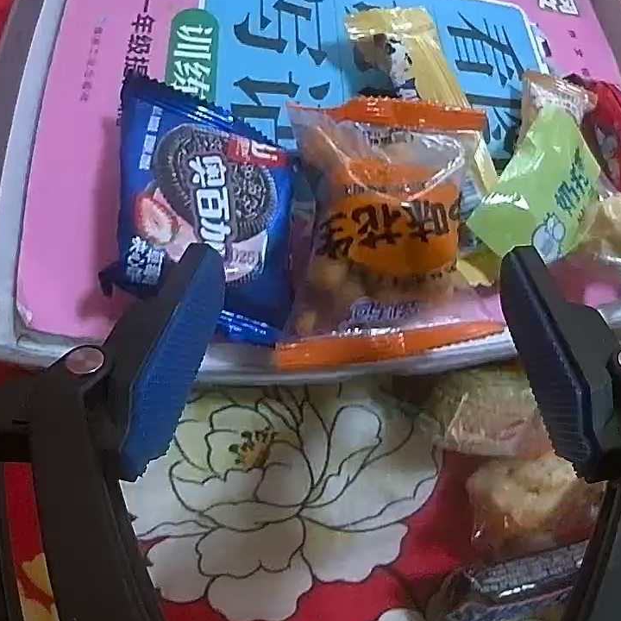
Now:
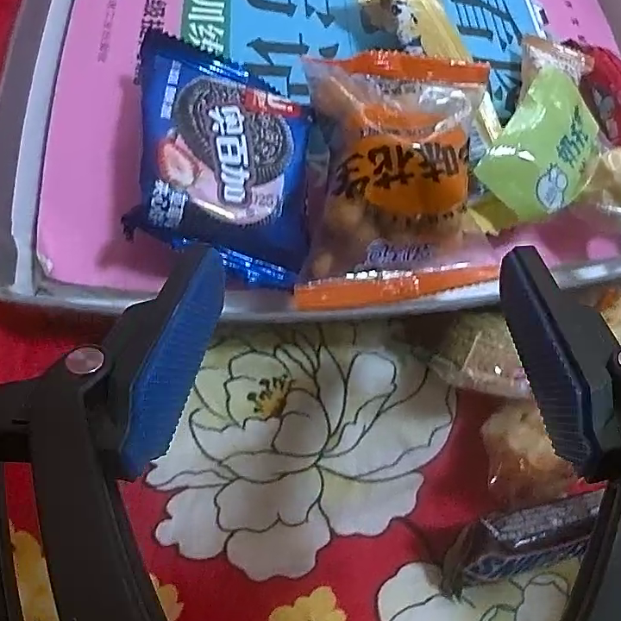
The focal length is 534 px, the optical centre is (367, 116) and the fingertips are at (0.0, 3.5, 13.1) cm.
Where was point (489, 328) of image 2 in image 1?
[477, 387]
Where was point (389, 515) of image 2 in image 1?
[372, 563]
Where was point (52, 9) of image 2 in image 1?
[33, 45]
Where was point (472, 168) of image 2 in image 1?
[464, 221]
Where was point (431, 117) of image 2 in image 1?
[422, 171]
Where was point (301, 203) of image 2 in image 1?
[284, 258]
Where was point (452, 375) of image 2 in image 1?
[437, 436]
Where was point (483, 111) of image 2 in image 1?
[478, 159]
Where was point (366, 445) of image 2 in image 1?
[350, 496]
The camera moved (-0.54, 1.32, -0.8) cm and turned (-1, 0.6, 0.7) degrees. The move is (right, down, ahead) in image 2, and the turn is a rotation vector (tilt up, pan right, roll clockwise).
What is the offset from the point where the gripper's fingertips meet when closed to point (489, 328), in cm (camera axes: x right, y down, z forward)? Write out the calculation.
In image 1: (477, 387)
Lens distortion: too large to triangulate
Estimated depth ≈ 15.5 cm
Right of the camera ≈ 3.9 cm
Down from the camera ≈ 6.6 cm
From the fingertips = (right, down, depth) − fingertips = (3.9, 6.6, 15.5) − (0.0, 3.5, 13.1) = (3.9, 3.1, 2.4) cm
Between the fingers? no
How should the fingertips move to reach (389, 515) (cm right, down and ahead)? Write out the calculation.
In image 1: (372, 563)
Lens distortion: too large to triangulate
Estimated depth ≈ 14.2 cm
Right of the camera ≈ 0.8 cm
Down from the camera ≈ 13.4 cm
From the fingertips = (right, down, depth) − fingertips = (0.8, 13.4, 14.2) − (0.0, 3.5, 13.1) = (0.8, 9.9, 1.1) cm
Between the fingers? no
